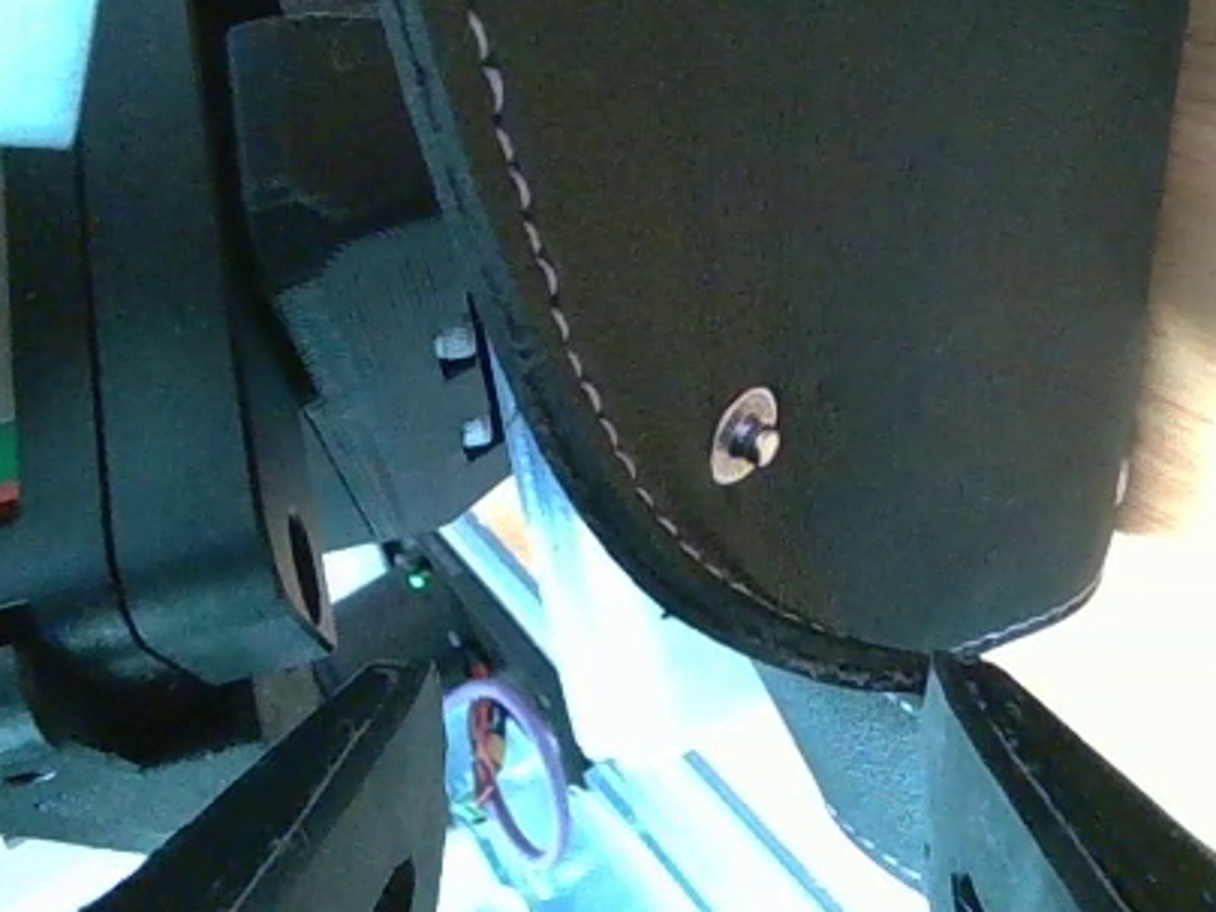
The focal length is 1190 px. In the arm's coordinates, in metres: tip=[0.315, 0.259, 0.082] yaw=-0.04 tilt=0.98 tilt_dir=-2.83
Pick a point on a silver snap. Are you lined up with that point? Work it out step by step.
Silver snap: pixel (747, 443)
Going straight down, the gripper lands at: (914, 568)
Error right in the image ≈ -0.007 m
Error up in the image ≈ 0.021 m
Image right, in the arm's axes = (cos(yaw), sin(yaw)) = (cos(-0.04), sin(-0.04)) = (0.999, -0.040)
Image up, in the arm's axes = (-sin(yaw), cos(yaw)) = (0.040, 0.999)
Move = error right * image right + error up * image up = -0.007 * (0.999, -0.040) + 0.021 * (0.040, 0.999) = (-0.006, 0.021) m
New position = tip + move = (0.315, 0.259) + (-0.006, 0.021) = (0.309, 0.280) m
Distance to move = sqrt((-0.006)^2 + 0.021^2) = 0.022 m
Lined up (within 0.02 m)? 0.022 >= 0.02, so no
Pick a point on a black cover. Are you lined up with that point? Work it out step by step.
Black cover: pixel (787, 52)
Going straight down, the gripper lands at: (914, 568)
Error right in the image ≈ -0.015 m
Error up in the image ≈ 0.047 m
Image right, in the arm's axes = (cos(yaw), sin(yaw)) = (cos(-0.04), sin(-0.04)) = (0.999, -0.040)
Image up, in the arm's axes = (-sin(yaw), cos(yaw)) = (0.040, 0.999)
Move = error right * image right + error up * image up = -0.015 * (0.999, -0.040) + 0.047 * (0.040, 0.999) = (-0.013, 0.048) m
New position = tip + move = (0.315, 0.259) + (-0.013, 0.048) = (0.302, 0.307) m
Distance to move = sqrt((-0.013)^2 + 0.048^2) = 0.050 m
Lined up (within 0.02 m)? 0.050 >= 0.02, so no
